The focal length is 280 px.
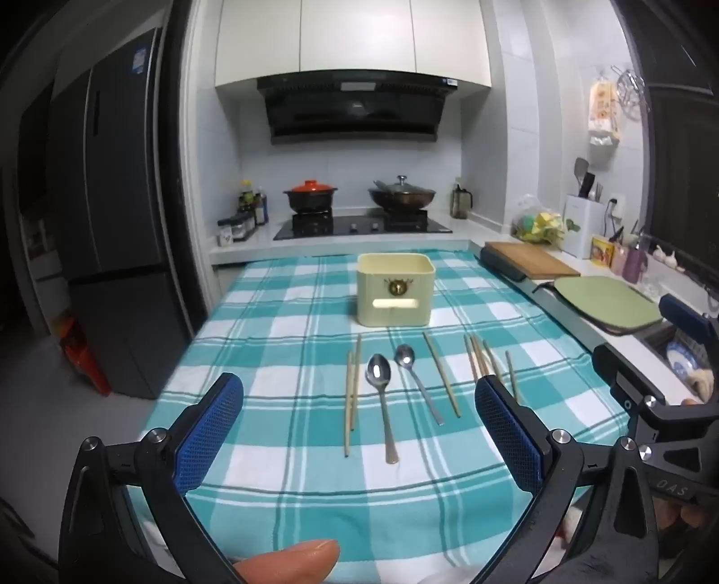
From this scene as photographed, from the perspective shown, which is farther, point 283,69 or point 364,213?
point 364,213

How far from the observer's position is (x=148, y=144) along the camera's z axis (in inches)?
26.97

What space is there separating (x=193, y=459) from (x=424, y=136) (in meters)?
1.659

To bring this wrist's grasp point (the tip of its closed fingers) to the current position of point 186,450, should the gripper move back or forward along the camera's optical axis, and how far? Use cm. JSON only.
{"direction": "back", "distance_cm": 6.9}

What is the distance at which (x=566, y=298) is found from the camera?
521 millimetres

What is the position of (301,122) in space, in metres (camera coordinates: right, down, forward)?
(-0.273, -0.860, 1.150)

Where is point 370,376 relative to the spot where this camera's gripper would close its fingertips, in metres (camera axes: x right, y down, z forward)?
(0.022, 0.094, 0.310)

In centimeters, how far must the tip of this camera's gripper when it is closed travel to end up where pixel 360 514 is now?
23.0

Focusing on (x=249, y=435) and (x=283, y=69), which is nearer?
(x=249, y=435)

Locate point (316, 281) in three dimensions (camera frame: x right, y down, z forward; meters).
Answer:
(-0.120, -0.046, 0.819)

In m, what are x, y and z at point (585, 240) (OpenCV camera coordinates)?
(0.911, -0.227, 0.809)

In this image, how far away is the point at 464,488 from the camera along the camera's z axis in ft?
0.835

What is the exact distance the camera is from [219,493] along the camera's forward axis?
0.244 m

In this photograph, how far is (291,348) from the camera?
0.529 metres

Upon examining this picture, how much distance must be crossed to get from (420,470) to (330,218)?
44.97 inches

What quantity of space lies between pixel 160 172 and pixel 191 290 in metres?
0.478

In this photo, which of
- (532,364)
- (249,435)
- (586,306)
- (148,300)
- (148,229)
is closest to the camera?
(249,435)

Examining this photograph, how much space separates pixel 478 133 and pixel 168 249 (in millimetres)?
1530

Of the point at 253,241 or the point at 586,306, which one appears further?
the point at 253,241

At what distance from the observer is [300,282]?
814 mm

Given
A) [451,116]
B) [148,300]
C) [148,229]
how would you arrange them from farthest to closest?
1. [451,116]
2. [148,300]
3. [148,229]

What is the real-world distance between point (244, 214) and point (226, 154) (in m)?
0.335

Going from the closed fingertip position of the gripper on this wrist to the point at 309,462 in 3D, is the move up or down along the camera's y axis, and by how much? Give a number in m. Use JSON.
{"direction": "down", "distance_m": 0.174}

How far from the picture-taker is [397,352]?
0.485m

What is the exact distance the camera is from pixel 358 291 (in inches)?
22.69

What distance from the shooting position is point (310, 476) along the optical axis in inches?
11.15

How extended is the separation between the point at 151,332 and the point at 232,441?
1037 millimetres
